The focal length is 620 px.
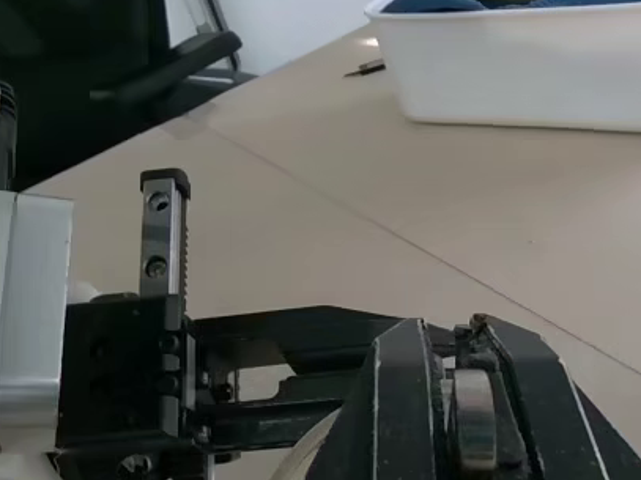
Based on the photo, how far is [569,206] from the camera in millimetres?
361

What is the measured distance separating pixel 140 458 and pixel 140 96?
0.805 m

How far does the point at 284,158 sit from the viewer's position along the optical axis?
0.516 meters

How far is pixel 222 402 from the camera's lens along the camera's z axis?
16.2 centimetres

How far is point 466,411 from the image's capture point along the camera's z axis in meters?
0.064

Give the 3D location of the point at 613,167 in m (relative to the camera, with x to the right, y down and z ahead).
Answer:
(0.185, -0.046, 0.380)

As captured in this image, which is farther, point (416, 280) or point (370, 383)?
point (416, 280)

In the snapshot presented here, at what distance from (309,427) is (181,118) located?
0.563m

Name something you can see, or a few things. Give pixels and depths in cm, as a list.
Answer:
- spoon [476, 441]: 6.1 cm

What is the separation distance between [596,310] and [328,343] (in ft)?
0.606

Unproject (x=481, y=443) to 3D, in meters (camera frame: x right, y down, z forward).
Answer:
(0.016, 0.021, 0.061)

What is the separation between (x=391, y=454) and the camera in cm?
6.1

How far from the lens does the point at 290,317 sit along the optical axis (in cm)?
16.3

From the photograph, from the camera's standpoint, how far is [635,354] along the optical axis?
259mm

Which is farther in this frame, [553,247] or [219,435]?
[553,247]

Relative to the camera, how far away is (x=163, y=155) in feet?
1.992

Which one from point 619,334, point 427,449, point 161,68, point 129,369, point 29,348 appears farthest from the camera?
point 161,68
